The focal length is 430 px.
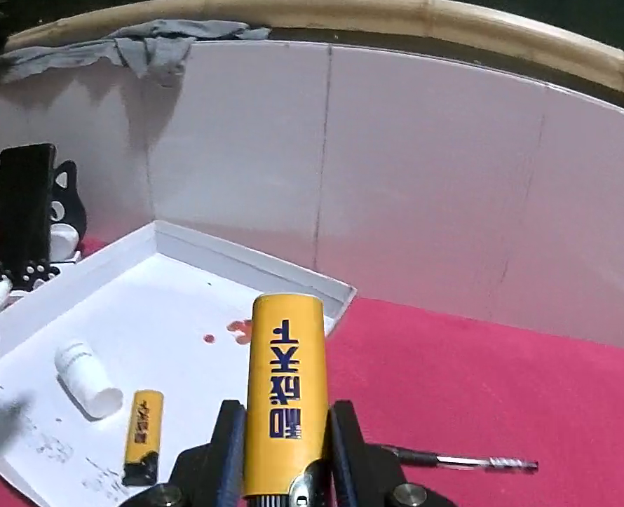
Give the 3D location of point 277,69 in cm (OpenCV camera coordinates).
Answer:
(-3.0, -17.3, 37.7)

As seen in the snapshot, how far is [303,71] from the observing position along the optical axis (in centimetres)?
37.3

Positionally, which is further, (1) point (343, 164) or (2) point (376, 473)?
(1) point (343, 164)

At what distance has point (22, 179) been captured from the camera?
399 mm

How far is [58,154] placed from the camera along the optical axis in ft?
1.543

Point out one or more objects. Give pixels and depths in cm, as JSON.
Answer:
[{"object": "red table", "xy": [571, 388], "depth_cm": 34.2}, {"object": "white tube", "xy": [87, 377], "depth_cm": 27.2}, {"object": "yellow lighter", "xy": [287, 388], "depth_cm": 11.8}, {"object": "bamboo rail", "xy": [501, 19], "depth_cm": 33.7}]

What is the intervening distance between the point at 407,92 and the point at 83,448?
1.278ft

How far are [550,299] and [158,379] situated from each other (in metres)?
0.389

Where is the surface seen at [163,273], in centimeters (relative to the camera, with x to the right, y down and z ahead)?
(-16.4, 2.1, 45.7)

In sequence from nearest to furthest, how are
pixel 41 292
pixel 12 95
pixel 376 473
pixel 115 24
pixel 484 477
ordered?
pixel 376 473 < pixel 484 477 < pixel 41 292 < pixel 115 24 < pixel 12 95

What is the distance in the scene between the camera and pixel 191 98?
40.7cm

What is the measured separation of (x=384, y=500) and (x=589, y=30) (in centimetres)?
63.0

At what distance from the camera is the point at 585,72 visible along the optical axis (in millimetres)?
339

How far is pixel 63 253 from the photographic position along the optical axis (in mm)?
442

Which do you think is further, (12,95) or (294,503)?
(12,95)

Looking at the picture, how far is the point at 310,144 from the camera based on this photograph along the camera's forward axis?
1.320ft

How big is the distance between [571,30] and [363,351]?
0.505 meters

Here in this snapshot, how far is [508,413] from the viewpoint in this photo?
0.317m
